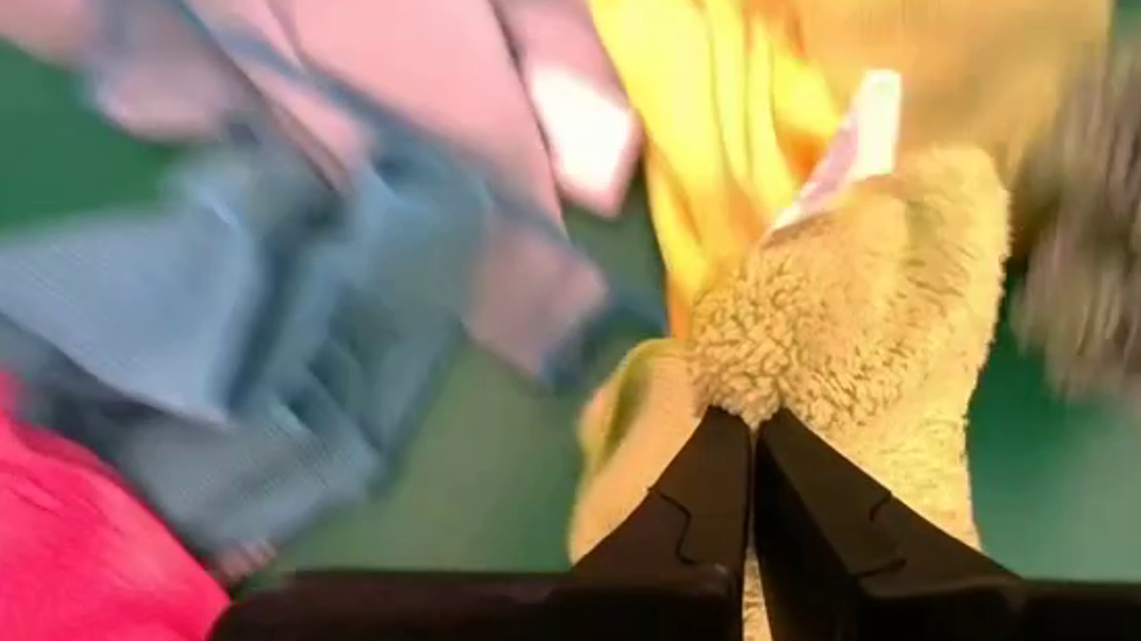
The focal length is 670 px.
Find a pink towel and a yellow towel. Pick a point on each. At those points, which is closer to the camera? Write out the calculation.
Pink towel: pixel (110, 602), depth ≈ 16.5 cm
Yellow towel: pixel (745, 25), depth ≈ 22.1 cm
Comparison: 16.5 < 22.1
Closer to the camera: pink towel
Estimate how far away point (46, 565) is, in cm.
15.8
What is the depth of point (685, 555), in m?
0.060
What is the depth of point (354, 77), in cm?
22.1
